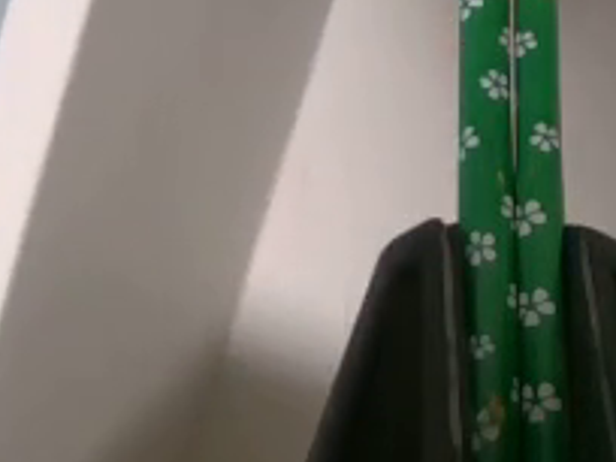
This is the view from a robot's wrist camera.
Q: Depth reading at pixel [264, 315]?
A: Its depth is about 13.4 in.
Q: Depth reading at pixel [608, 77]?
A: Its depth is about 12.7 in.
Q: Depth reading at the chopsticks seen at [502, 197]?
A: Its depth is about 5.2 in.
